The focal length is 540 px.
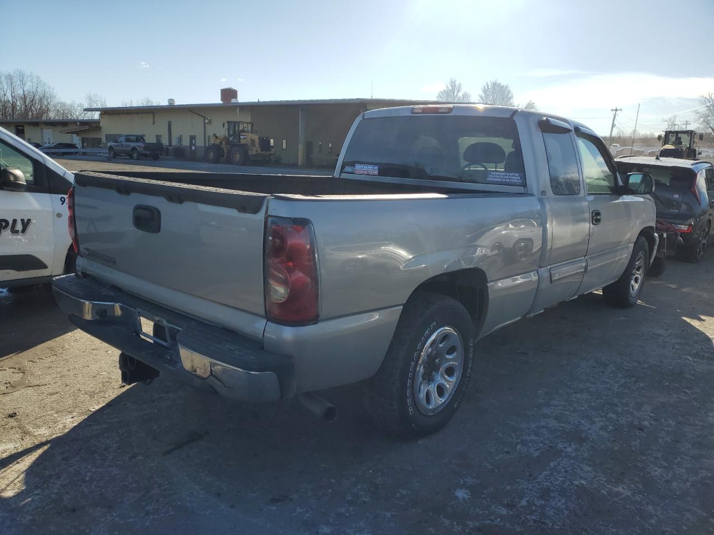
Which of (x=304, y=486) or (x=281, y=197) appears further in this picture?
(x=304, y=486)

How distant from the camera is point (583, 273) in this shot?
478 centimetres

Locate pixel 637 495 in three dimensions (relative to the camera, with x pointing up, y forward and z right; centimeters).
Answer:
(-122, 291, 151)

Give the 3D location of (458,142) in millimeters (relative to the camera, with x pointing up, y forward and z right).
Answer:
(995, 4328, 813)

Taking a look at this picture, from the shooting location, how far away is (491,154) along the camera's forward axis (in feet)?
13.7

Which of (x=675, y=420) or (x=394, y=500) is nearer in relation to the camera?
(x=394, y=500)

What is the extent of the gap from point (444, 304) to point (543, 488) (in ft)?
3.70

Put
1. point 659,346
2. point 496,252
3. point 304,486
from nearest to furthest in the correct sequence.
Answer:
point 304,486, point 496,252, point 659,346

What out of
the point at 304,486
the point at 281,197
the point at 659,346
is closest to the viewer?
the point at 281,197

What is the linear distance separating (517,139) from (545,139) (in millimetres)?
326

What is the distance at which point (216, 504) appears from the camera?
2688mm

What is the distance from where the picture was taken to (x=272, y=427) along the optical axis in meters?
3.46

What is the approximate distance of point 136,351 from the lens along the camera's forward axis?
9.55ft

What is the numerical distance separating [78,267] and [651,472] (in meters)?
3.83

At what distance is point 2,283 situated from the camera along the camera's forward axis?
4902 mm

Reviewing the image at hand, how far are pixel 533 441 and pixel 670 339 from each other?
2893mm

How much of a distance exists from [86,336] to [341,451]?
2.94 metres

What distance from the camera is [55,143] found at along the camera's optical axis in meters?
58.4

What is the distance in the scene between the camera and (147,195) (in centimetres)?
298

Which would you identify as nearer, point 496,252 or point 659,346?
point 496,252

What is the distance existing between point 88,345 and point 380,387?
9.78ft

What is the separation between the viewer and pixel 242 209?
2.47 metres

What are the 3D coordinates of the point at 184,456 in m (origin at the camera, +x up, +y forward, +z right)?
(-1.08, 3.09, -0.99)
